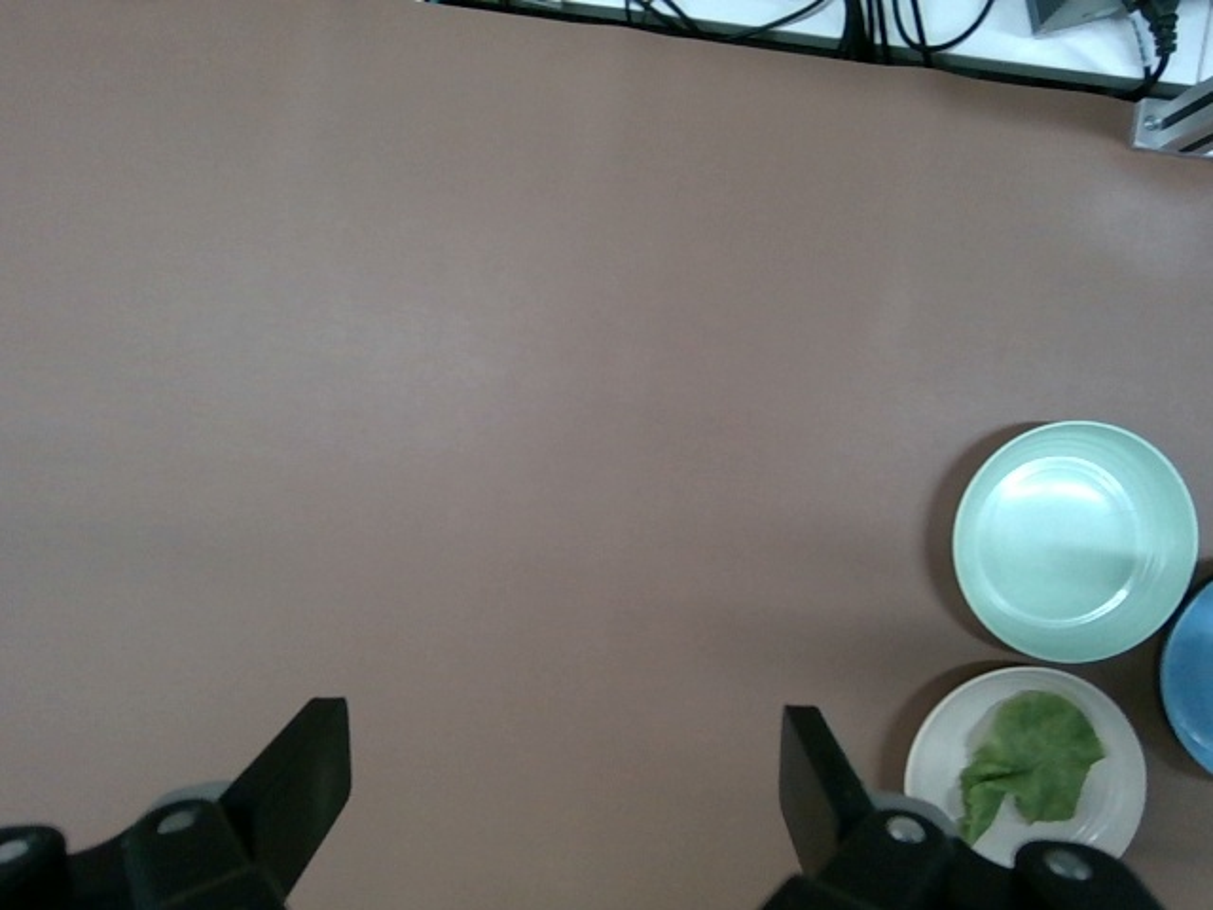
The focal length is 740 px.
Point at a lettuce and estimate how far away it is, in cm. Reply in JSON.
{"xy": [1028, 761], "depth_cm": 61.0}
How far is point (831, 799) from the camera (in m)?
0.116
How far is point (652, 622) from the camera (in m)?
0.622
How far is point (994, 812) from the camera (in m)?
0.610
